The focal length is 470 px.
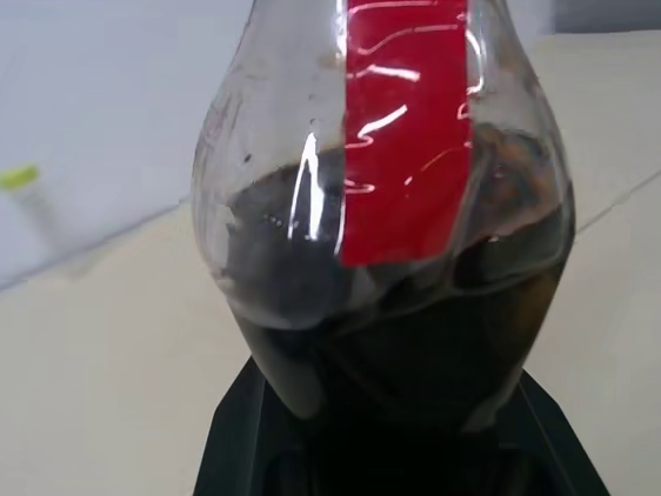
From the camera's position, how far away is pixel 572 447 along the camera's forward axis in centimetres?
6.4

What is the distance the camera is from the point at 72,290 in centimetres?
45.5

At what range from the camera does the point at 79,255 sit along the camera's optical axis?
0.511 meters

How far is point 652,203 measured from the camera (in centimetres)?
33.7

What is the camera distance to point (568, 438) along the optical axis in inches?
2.57

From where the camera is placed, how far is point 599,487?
0.059 meters

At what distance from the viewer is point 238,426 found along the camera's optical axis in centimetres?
6.3

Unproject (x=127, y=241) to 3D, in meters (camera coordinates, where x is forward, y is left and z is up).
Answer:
(0.522, 0.230, 0.007)

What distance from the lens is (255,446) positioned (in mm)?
60

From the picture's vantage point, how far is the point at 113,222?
0.542 m

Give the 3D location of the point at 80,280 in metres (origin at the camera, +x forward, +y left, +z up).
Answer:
(0.467, 0.255, -0.033)
